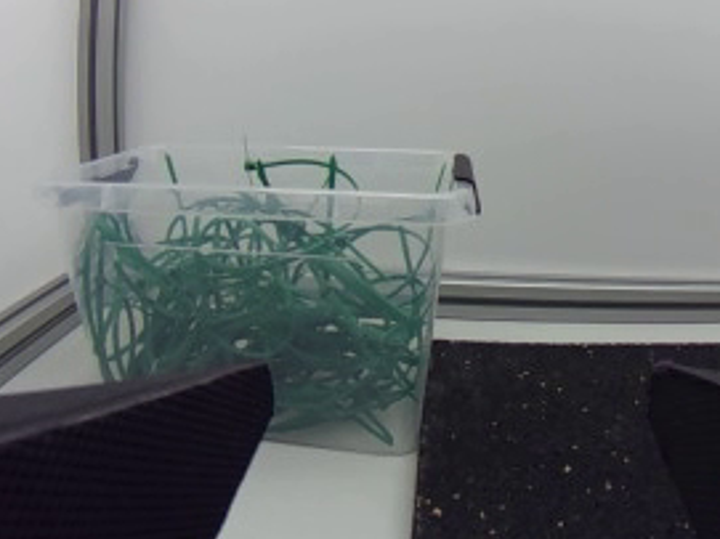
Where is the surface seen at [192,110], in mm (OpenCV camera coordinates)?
(-187, -169, 627)

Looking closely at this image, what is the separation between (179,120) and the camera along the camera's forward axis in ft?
2.075

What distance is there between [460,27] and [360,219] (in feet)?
1.115

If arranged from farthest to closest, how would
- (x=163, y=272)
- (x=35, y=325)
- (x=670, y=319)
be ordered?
(x=670, y=319) → (x=35, y=325) → (x=163, y=272)

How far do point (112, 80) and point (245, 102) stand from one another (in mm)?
152

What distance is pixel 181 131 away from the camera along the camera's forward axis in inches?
25.05

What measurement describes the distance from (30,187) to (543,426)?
0.503 metres

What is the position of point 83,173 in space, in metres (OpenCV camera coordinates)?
(-0.209, -0.066, 0.414)

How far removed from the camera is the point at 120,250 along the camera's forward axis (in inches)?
14.12

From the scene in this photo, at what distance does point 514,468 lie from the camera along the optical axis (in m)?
0.343

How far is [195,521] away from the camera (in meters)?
0.093

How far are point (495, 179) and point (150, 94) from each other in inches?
15.41

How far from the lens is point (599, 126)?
0.568 metres

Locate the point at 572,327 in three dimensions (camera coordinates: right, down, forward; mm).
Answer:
(209, 61, 572)

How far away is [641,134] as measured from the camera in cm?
56.3

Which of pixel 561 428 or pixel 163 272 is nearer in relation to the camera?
pixel 163 272

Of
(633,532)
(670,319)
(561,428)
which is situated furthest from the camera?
(670,319)

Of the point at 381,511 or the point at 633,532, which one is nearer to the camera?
the point at 633,532

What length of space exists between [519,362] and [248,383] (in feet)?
1.310

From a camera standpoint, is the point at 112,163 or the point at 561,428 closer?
the point at 561,428

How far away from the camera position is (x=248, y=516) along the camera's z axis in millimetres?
323

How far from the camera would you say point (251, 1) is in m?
0.580

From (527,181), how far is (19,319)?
1.682 feet
